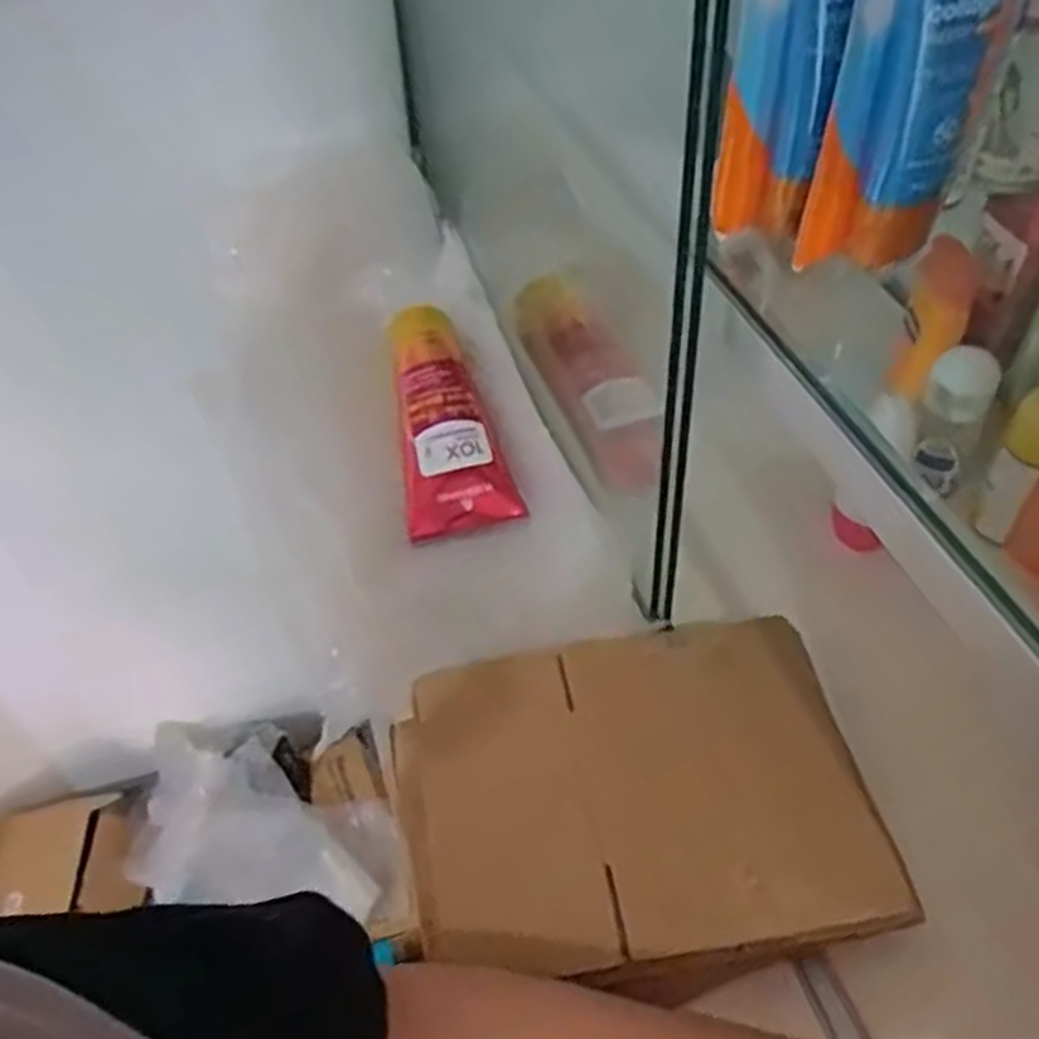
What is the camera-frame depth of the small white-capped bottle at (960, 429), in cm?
58.3
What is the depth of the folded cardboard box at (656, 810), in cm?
45.1
